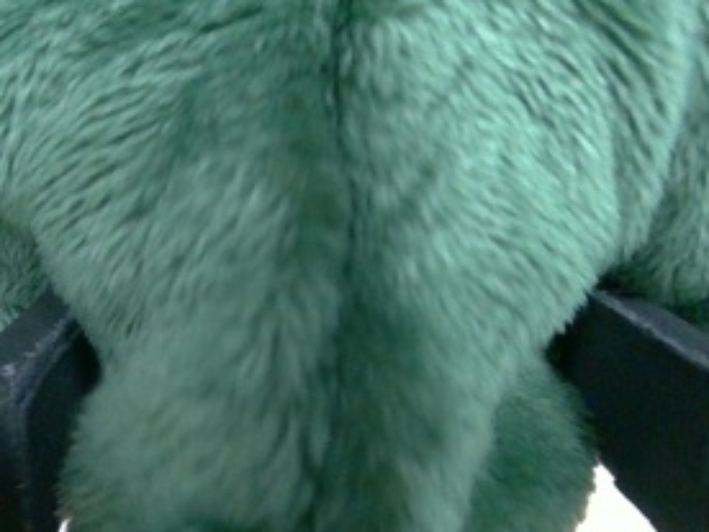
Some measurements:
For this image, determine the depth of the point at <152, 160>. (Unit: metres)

0.065 m

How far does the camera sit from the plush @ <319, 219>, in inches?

2.6 in

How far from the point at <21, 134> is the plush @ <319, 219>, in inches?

1.6 in

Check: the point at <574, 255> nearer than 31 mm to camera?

nope

